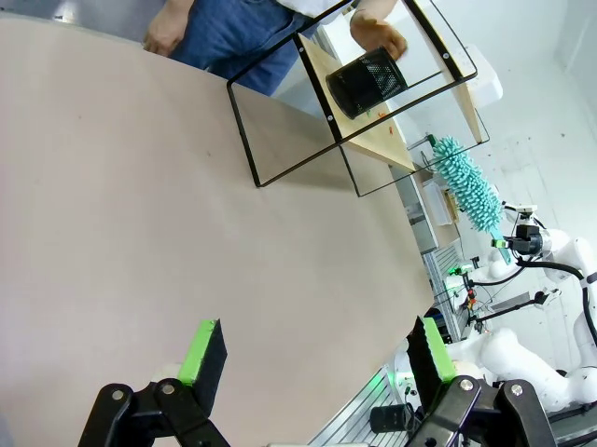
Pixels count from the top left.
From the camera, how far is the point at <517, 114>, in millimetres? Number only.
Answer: 2718
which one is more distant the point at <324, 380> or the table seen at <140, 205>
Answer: point at <324, 380>
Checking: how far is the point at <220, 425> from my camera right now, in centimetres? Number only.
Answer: 32.9
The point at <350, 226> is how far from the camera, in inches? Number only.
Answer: 32.3
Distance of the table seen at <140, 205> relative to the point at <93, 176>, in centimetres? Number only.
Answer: 6.6
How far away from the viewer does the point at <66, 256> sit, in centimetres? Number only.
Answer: 26.3
